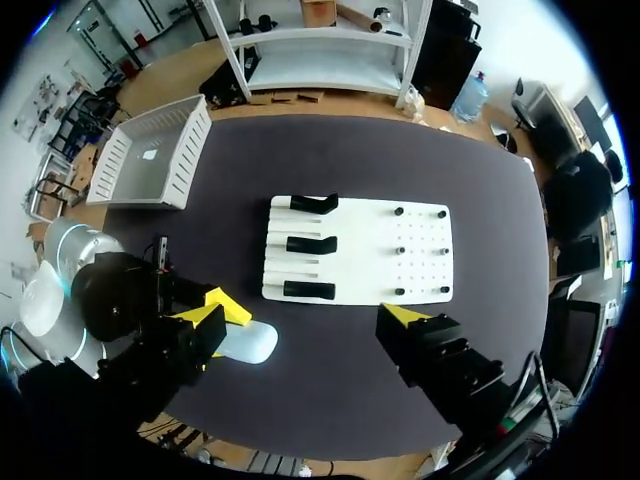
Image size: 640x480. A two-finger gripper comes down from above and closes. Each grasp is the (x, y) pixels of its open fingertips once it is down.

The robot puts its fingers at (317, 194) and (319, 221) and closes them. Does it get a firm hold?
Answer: Yes

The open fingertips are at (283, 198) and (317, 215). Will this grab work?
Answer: No

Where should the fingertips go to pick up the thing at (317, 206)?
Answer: [[313, 220], [315, 194]]

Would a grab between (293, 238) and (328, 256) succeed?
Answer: No

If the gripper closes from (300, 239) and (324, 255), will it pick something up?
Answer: No

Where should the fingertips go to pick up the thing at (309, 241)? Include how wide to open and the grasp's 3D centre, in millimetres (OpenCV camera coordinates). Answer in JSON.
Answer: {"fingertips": [[311, 262], [313, 233]], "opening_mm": 41, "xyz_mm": [6, 20, 297]}

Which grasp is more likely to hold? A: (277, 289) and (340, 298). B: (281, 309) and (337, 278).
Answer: A

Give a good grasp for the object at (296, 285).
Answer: [[308, 304], [310, 274]]

